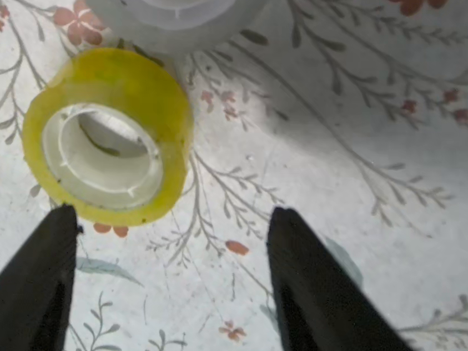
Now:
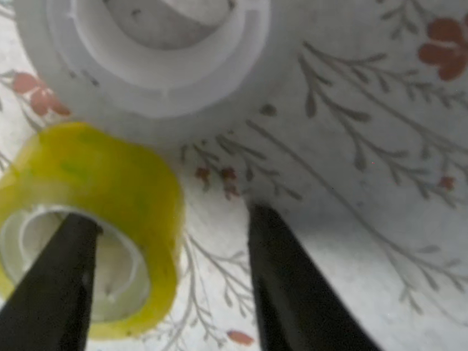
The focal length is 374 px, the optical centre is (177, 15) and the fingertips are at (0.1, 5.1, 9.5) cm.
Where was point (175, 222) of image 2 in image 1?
[185, 129]
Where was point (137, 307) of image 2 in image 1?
[152, 197]
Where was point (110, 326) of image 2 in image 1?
[129, 213]
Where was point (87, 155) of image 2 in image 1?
[114, 69]
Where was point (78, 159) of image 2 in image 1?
[107, 71]
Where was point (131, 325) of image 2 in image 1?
[145, 213]
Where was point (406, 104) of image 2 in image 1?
[374, 36]
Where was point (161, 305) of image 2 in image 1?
[171, 195]
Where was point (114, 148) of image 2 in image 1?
[135, 64]
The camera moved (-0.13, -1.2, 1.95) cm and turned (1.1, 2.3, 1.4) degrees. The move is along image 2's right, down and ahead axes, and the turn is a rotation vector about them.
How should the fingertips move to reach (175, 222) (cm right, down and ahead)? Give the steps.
Same point in image 1: (185, 129)
Lens distortion: small
Without the rotation = (185, 129) rotated by (-1.1, -2.3, -1.4) degrees = (173, 137)
Shift in y = 137 − 222 = -85 px
Pixels from centre = 137 − 15 = 122 px
Depth = (focal length × move down − pixels from centre × move ahead) ÷ shift = (374 × (-1.2) − 122 × 1.95) ÷ (-85) = (-448.8 − 237.9) ÷ (-85) = -686.7 ÷ (-85) = 8.1 cm
Right of the camera ≈ 0.0 cm
Down from the camera ≈ 4.2 cm
Offset = (right, down, depth) − fingertips = (0.0, 4.2, 8.1) − (0.1, 5.1, 9.5) = (-0.1, -0.9, -1.4) cm
Between the fingers? maybe
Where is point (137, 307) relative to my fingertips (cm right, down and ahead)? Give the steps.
Same point in image 1: (152, 197)
Lens distortion: small
Without the rotation = (152, 197) rotated by (-1.1, -2.3, -1.4) degrees = (141, 207)
Shift in y = 207 − 307 = -100 px
Pixels from centre = 207 − 15 = 192 px
Depth = (focal length × move down − pixels from centre × move ahead) ÷ shift = (374 × (-1.2) − 192 × 1.95) ÷ (-100) = (-448.8 − 374.4) ÷ (-100) = -823.2 ÷ (-100) = 8.2 cm
Right of the camera ≈ -0.9 cm
Down from the camera ≈ 6.0 cm
Offset = (right, down, depth) − fingertips = (-0.9, 6.0, 8.2) − (0.1, 5.1, 9.5) = (-1.0, 0.9, -1.3) cm
Between the fingers? yes
